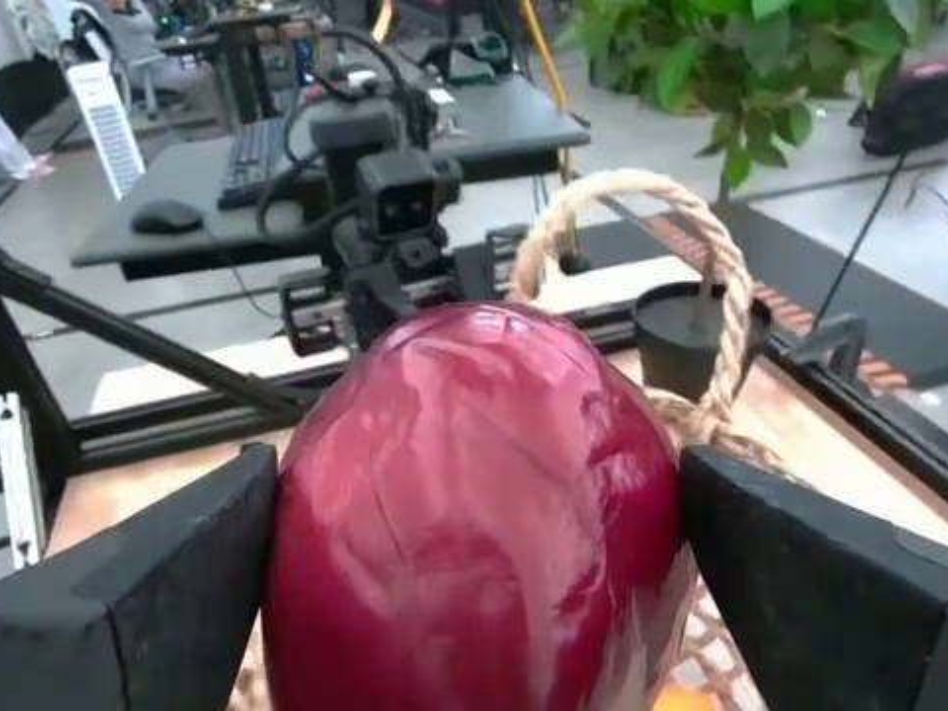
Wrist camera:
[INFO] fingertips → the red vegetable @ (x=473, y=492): 1.1 in
